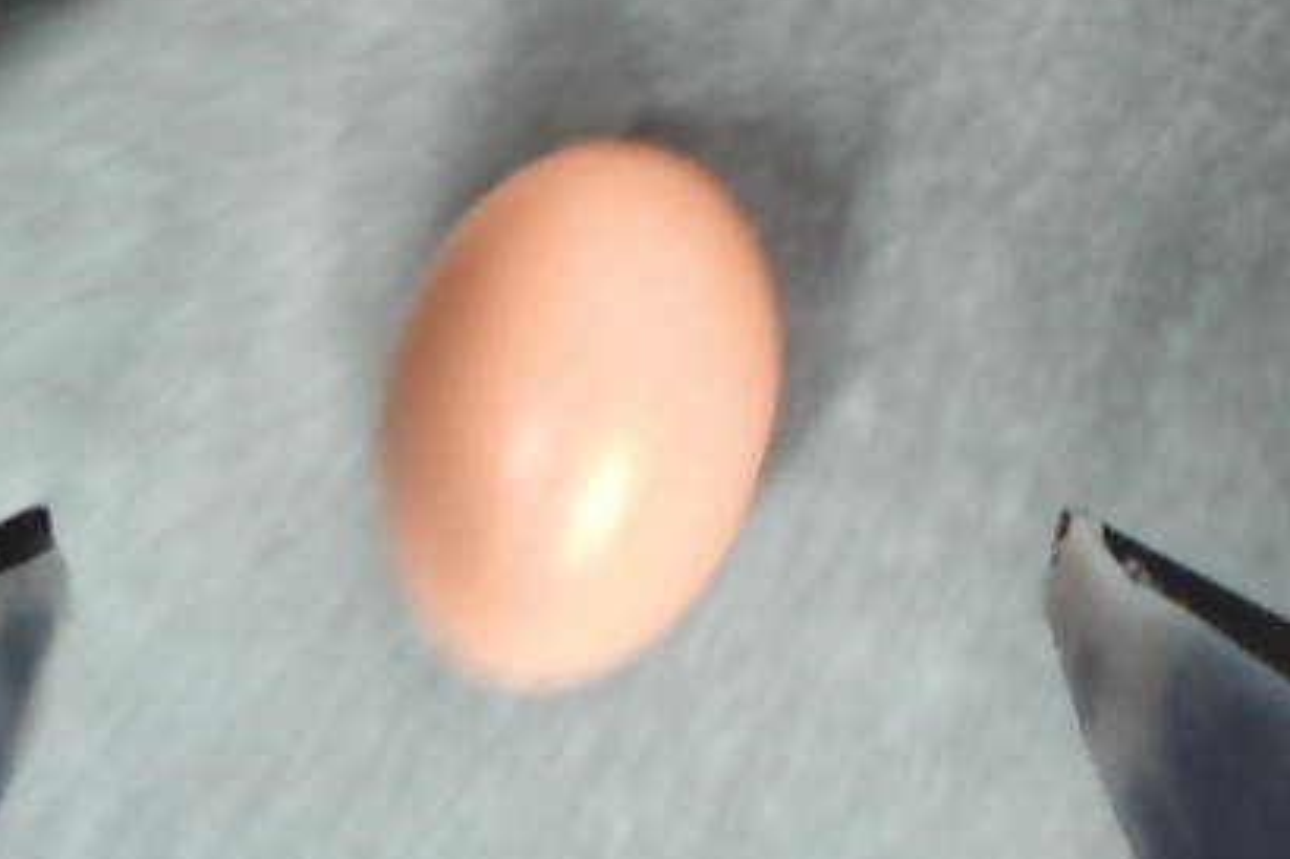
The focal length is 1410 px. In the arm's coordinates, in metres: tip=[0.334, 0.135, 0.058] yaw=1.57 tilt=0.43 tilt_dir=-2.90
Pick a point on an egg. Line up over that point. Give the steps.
Egg: pixel (583, 385)
Going straight down, the gripper lands at: (573, 528)
Offset right in the image: about 0.001 m
Offset up in the image: about 0.015 m
Image right, in the arm's axes = (cos(yaw), sin(yaw)) = (cos(1.57), sin(1.57)) = (0.001, 1.000)
Image up, in the arm's axes = (-sin(yaw), cos(yaw)) = (-1.000, 0.001)
Move = offset right * image right + offset up * image up = 0.001 * (0.001, 1.000) + 0.015 * (-1.000, 0.001) = (-0.015, 0.001) m
Goal = tip + move = (0.334, 0.135) + (-0.015, 0.001) = (0.319, 0.136) m
Length of the move = sqrt((-0.015)^2 + 0.001^2) = 0.015 m
Lined up to begin with (within 0.02 m)? 0.015 < 0.02, so yes
